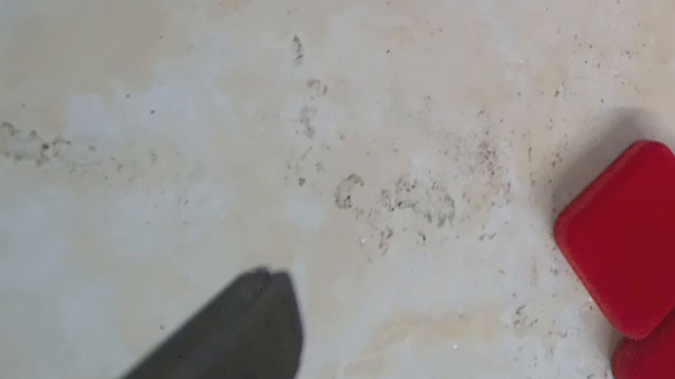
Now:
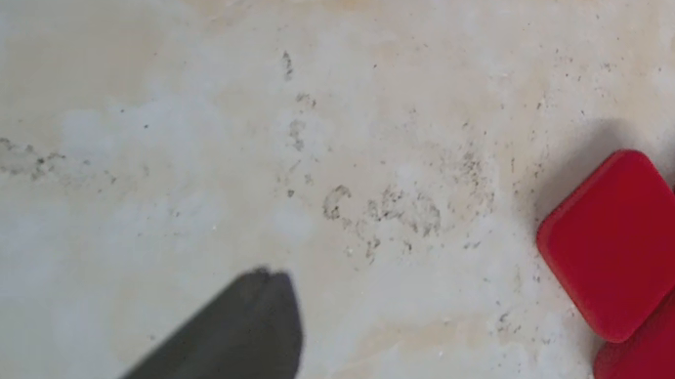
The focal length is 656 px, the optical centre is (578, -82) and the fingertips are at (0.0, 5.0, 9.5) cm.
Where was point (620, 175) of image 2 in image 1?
[640, 166]
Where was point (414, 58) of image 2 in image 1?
[428, 43]
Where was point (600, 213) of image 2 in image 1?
[619, 205]
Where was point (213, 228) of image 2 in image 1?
[222, 216]
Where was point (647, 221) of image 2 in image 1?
[667, 213]
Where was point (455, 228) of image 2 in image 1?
[470, 218]
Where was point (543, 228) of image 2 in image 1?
[561, 220]
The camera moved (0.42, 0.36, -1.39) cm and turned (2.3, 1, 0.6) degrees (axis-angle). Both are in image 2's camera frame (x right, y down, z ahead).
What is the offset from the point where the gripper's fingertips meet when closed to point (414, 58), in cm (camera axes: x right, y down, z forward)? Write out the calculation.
In image 1: (428, 43)
Lens distortion: small, but non-square pixels can throw off triangulation
Depth by eye ≈ 29.0 cm
Right of the camera ≈ -7.3 cm
Down from the camera ≈ 5.8 cm
From the fingertips = (right, down, depth) - fingertips = (-7.3, 5.8, 29.0) - (0.0, 5.0, 9.5) = (-7.3, 0.8, 19.5) cm
Would closing now pinch that exact spot? no
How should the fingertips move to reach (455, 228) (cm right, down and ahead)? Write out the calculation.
In image 1: (470, 218)
Lens distortion: small
Without the rotation = (470, 218) rotated by (-2.3, -1, -0.6) degrees = (459, 253)
Disparity in y = 253 - 228 = 25 px
Pixels from centre = 253 - (-82) = 335 px
Depth = (focal length · move down - pixels from centre · move ahead) / disparity = (656 · 0.36 - 335 · (-1.39)) / 25 = (236.16 - (-465.65)) / 25 = 701.81 / 25 = 28.1 cm
Right of the camera ≈ -5.3 cm
Down from the camera ≈ 12.4 cm
From the fingertips = (right, down, depth) - fingertips = (-5.3, 12.4, 28.1) - (0.0, 5.0, 9.5) = (-5.3, 7.4, 18.6) cm
Would closing now pinch that exact spot? no
